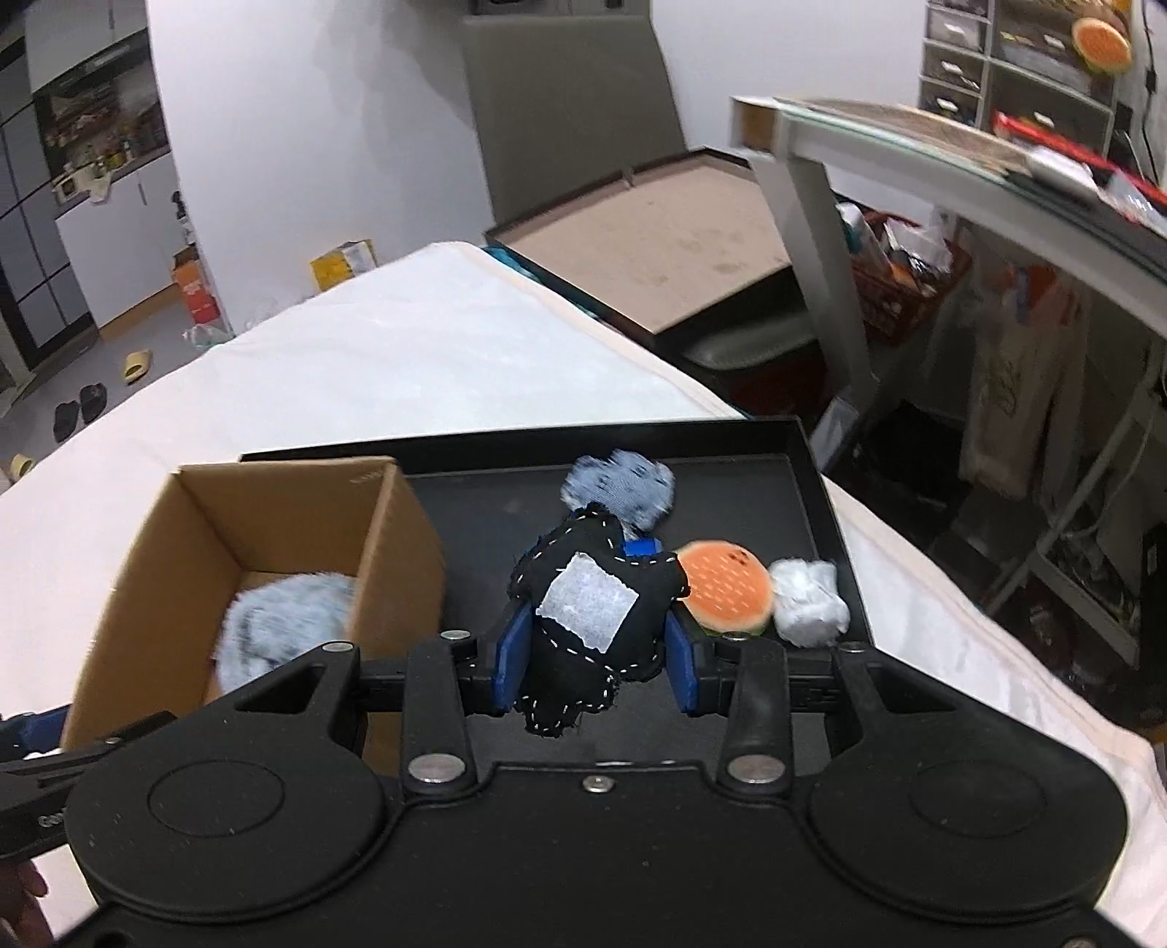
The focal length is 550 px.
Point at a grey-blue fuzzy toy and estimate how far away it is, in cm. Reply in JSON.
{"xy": [621, 489], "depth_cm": 32.4}
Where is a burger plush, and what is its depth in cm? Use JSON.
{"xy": [730, 586], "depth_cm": 26.3}
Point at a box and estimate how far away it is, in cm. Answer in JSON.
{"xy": [219, 539], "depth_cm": 27.9}
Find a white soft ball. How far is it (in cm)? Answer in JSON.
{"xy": [809, 602], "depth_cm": 25.3}
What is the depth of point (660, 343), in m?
0.465
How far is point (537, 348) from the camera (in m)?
0.472
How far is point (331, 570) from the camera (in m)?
0.298
